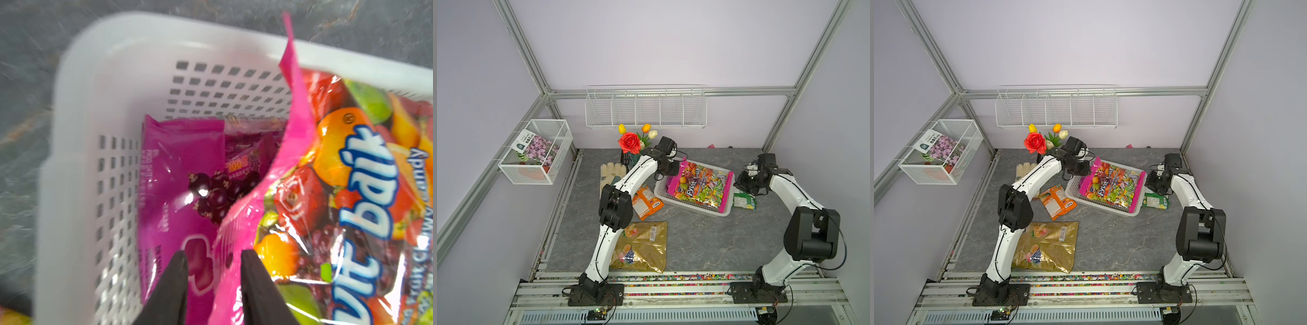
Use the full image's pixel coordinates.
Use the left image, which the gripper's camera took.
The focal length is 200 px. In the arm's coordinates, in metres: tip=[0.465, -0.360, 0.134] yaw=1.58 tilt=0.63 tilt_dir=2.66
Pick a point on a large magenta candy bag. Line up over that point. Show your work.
Large magenta candy bag: pixel (358, 186)
Spot straight below the gripper: (192, 233)
Error right in the image: about 0.097 m
Error up in the image: about 0.028 m
Image right, in the arm's axes = (cos(yaw), sin(yaw)) = (cos(1.58), sin(1.58)) = (-0.009, 1.000)
Image up, in the arm's axes = (-sin(yaw), cos(yaw)) = (-1.000, -0.009)
Move = error right * image right + error up * image up = 0.097 * (-0.009, 1.000) + 0.028 * (-1.000, -0.009) = (-0.029, 0.097) m
Goal = tip + move = (0.465, -0.360) + (-0.029, 0.097) = (0.436, -0.263) m
Distance to move = sqrt((-0.029)^2 + 0.097^2) = 0.101 m
Lined up before moving (within 0.02 m)? 0.101 >= 0.02, so no
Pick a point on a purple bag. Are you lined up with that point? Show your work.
Purple bag: pixel (176, 167)
Spot straight below the gripper: (192, 233)
Error right in the image: about -0.012 m
Error up in the image: about 0.040 m
Image right, in the arm's axes = (cos(yaw), sin(yaw)) = (cos(1.58), sin(1.58)) = (-0.009, 1.000)
Image up, in the arm's axes = (-sin(yaw), cos(yaw)) = (-1.000, -0.009)
Move = error right * image right + error up * image up = -0.012 * (-0.009, 1.000) + 0.040 * (-1.000, -0.009) = (-0.040, -0.012) m
Goal = tip + move = (0.465, -0.360) + (-0.040, -0.012) = (0.425, -0.372) m
Distance to move = sqrt((-0.040)^2 + (-0.012)^2) = 0.042 m
Lined up (within 0.02 m)? 0.042 >= 0.02, so no
